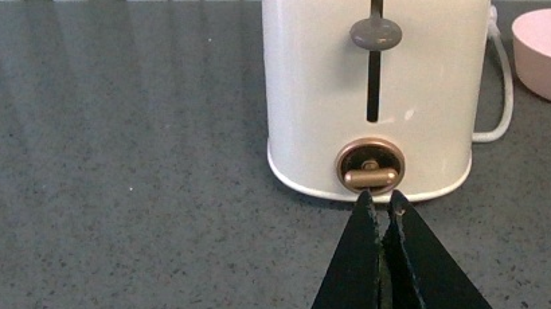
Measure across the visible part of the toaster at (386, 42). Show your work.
Physical size ~ 11.9 cm
Edges: (264, 42), (484, 42)
Size in pixels = 484 - 264 = 220 px
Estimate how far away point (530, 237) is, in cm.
31.6
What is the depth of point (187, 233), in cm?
32.1
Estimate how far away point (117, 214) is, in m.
0.34
